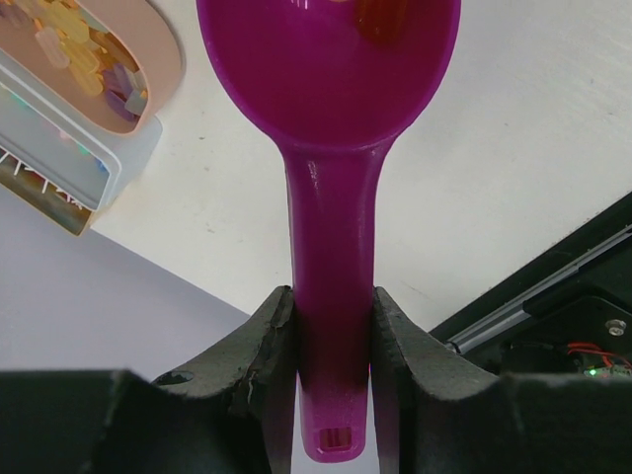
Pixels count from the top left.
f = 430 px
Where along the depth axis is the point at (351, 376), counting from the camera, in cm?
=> 12.3
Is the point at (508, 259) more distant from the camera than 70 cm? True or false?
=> false
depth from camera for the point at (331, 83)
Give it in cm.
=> 9.8
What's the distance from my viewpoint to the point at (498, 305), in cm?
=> 36.8
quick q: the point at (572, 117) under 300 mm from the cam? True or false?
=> true
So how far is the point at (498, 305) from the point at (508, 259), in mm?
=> 68
